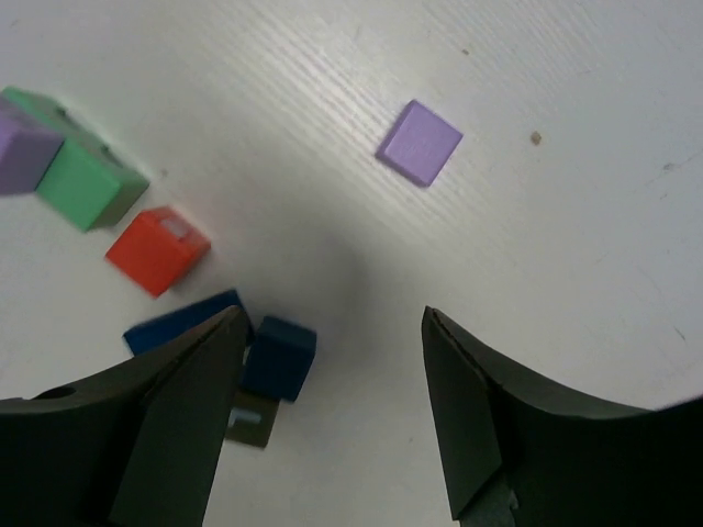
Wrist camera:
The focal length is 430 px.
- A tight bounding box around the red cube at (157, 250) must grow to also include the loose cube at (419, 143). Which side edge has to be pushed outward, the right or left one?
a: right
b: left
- a
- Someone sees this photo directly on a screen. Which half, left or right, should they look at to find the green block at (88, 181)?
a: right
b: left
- b
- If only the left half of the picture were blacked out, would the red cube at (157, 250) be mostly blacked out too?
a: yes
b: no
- a
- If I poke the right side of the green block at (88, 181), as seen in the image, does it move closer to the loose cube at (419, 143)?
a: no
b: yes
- a
